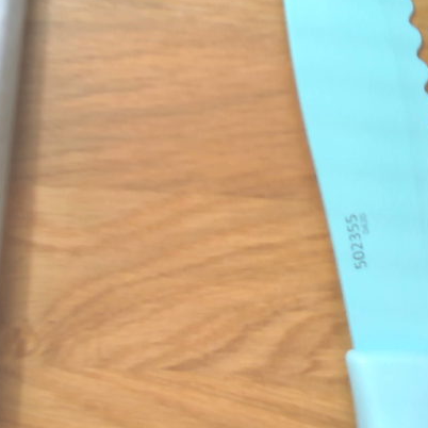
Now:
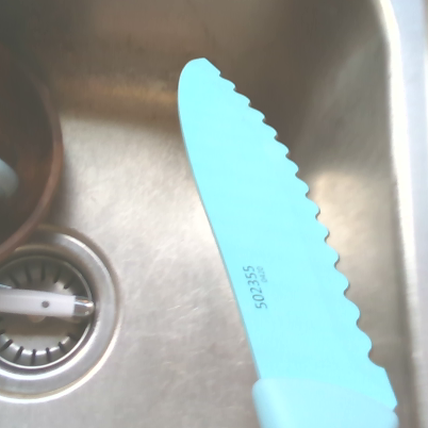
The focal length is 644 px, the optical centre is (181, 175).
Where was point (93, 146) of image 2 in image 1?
out of view
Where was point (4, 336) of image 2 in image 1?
out of view
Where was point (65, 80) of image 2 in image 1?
out of view
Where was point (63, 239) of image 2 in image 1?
out of view
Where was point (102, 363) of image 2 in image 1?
out of view
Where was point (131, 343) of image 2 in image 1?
out of view
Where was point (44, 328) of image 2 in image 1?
out of view
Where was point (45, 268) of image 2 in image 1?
out of view
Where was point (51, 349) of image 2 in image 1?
out of view
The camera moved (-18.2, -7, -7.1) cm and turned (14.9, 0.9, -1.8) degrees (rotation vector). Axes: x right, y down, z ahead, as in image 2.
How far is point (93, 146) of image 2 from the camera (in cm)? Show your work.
Same point in image 1: out of view, so can't triangulate
Depth by eye ≈ 47.5 cm
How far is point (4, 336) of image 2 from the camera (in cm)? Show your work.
Same point in image 1: out of view, so can't triangulate
Depth by eye ≈ 43.7 cm
